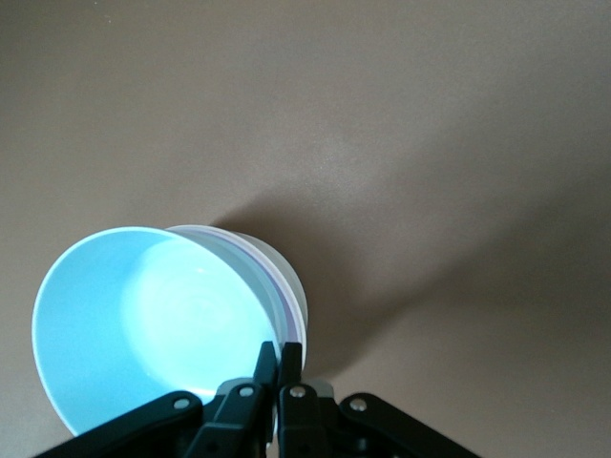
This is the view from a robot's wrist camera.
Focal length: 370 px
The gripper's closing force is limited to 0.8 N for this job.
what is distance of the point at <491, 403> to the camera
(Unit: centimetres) 21.2 centimeters.
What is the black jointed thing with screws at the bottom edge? A gripper
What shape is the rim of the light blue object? Round
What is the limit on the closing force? 0.8 N
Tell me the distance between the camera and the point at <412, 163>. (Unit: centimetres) 20.8 centimeters.
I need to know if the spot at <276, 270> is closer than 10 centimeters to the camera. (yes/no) No.
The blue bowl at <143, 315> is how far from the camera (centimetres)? 20.2 centimeters.
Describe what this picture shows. A black gripper is at a stack of cup-like containers, with a light blue one in front and paler ones behind, on a plain greyish-brown surface with a dark shadow.
